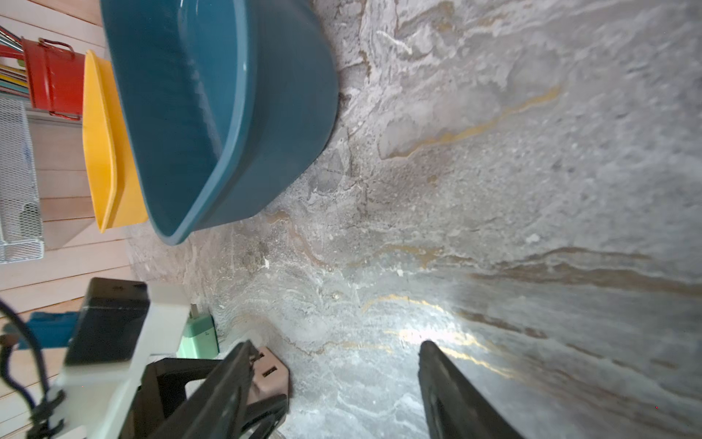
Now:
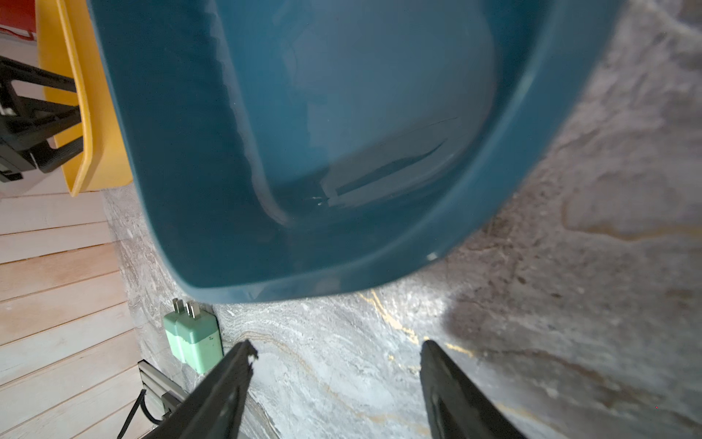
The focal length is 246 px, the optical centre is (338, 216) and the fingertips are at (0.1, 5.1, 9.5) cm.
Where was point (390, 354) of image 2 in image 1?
[319, 289]
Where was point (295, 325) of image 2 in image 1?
[263, 294]
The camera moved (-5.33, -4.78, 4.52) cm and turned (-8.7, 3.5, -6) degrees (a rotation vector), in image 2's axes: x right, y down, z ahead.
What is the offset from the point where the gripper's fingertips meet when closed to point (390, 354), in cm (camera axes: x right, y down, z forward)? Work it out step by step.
Match in image 1: (319, 289)
Lens distortion: small
Corrected for the turn = (319, 289) rotated by (8.7, -3.5, 6) degrees = (299, 247)
Disparity in y = 247 − 354 = -107 px
Pixels from centre = 247 − 216 = 31 px
Depth = (focal length × move down − pixels from centre × move ahead) / disparity = (246 × (-4.78) − 31 × 4.52) / (-107) = (-1175.88 − 140.12) / (-107) = -1316 / (-107) = 12.3 cm
Right of the camera ≈ 2.6 cm
Down from the camera ≈ 6.4 cm
From the fingertips = (right, down, depth) − fingertips = (2.6, 6.4, 12.3) − (0.1, 5.1, 9.5) = (2.5, 1.3, 2.8) cm
Between the fingers? no
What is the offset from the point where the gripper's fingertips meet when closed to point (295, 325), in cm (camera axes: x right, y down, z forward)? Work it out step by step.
Match in image 1: (263, 294)
Lens distortion: small
Corrected for the turn = (263, 294) rotated by (8.7, -3.5, 6) degrees = (243, 247)
Disparity in y = 247 − 325 = -78 px
Pixels from centre = 247 − 216 = 31 px
Depth = (focal length × move down − pixels from centre × move ahead) / disparity = (246 × (-4.78) − 31 × 4.52) / (-78) = (-1175.88 − 140.12) / (-78) = -1316 / (-78) = 16.9 cm
Right of the camera ≈ -3.0 cm
Down from the camera ≈ 6.9 cm
From the fingertips = (right, down, depth) − fingertips = (-3.0, 6.9, 16.9) − (0.1, 5.1, 9.5) = (-3.1, 1.8, 7.4) cm
Between the fingers? no
